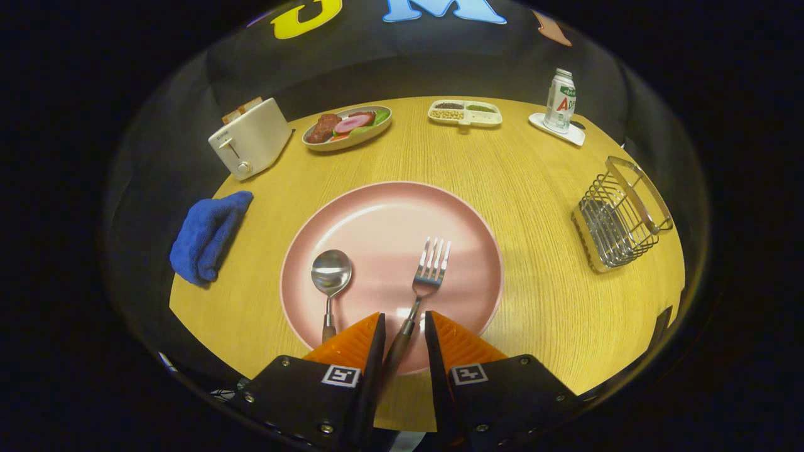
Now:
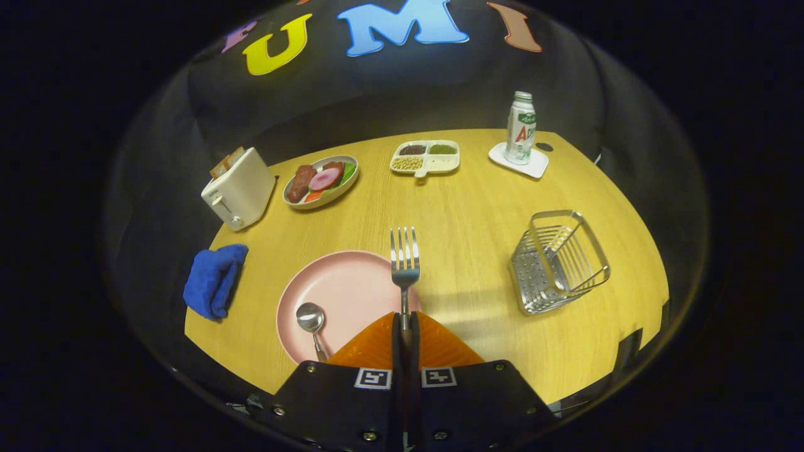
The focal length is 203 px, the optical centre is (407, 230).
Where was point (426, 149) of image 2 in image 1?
[464, 107]
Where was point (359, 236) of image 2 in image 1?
[399, 175]
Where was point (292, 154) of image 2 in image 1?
[313, 111]
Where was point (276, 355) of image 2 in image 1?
[276, 328]
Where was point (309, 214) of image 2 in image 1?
[333, 156]
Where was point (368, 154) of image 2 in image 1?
[401, 106]
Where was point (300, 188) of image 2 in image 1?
[323, 132]
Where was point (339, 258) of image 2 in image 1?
[377, 192]
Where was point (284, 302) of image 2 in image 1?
[295, 252]
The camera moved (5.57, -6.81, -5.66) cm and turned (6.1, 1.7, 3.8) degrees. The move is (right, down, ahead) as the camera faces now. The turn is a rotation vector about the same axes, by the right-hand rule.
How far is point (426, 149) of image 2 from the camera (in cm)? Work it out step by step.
Match in image 1: (464, 107)
Lens distortion: too large to triangulate
Depth ≈ 46.8 cm
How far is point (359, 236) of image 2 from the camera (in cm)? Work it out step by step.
Match in image 1: (399, 175)
Lens distortion: too large to triangulate
Depth ≈ 32.8 cm
